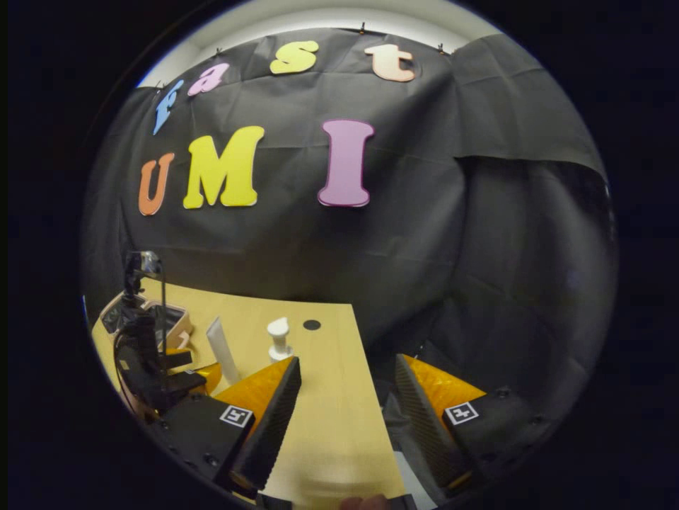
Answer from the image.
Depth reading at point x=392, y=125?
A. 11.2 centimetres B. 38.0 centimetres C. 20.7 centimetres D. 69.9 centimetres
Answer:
D
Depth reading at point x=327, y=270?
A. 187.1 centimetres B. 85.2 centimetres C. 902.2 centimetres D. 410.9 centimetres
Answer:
B
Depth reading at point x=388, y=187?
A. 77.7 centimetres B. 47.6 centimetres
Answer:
A
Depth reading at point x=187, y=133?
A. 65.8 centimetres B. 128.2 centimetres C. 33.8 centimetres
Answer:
A
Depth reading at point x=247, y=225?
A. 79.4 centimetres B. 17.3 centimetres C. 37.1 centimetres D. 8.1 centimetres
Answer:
A
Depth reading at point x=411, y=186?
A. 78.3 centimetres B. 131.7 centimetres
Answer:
A
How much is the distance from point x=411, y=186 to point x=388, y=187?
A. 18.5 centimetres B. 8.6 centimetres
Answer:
B
